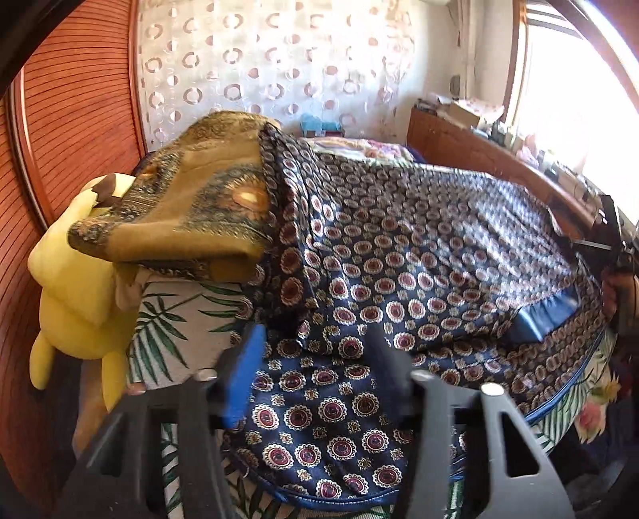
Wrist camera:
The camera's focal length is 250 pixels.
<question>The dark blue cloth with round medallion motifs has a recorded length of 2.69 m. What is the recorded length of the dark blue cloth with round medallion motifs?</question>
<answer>2.69 m</answer>
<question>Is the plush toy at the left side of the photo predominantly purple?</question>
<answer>No, it is not.</answer>
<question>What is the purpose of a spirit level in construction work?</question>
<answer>A spirit level is used to check whether a surface is perfectly horizontal or vertical.</answer>
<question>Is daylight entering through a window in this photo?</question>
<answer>Yes, it is.</answer>
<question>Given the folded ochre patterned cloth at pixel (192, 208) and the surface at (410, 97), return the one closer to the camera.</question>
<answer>The folded ochre patterned cloth at pixel (192, 208).</answer>
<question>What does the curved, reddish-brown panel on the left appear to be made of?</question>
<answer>It appears to be made of wood.</answer>
